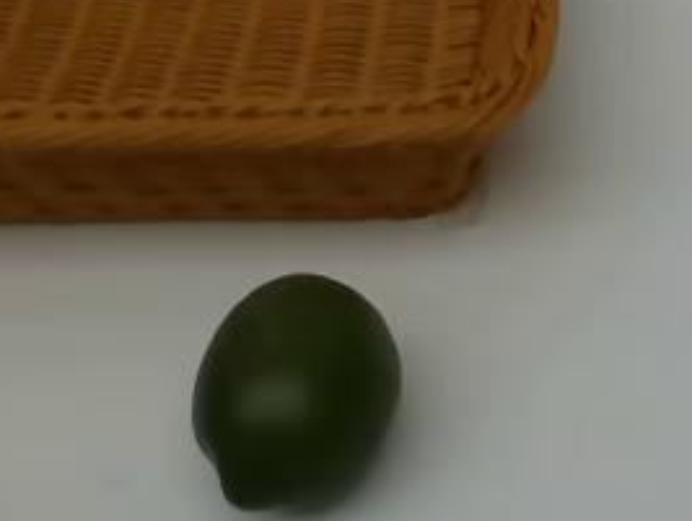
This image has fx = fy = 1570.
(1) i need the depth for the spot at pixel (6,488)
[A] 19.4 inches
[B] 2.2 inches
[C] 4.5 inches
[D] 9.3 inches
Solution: [A]
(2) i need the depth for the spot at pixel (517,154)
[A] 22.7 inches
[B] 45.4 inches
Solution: [A]
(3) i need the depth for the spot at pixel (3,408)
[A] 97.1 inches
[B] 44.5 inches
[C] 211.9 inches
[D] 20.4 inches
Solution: [D]
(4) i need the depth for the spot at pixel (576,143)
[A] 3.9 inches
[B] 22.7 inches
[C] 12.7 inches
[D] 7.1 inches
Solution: [B]
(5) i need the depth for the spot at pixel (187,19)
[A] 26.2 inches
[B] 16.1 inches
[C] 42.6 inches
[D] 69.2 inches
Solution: [A]
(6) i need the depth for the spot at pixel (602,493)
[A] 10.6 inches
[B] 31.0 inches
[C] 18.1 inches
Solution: [C]
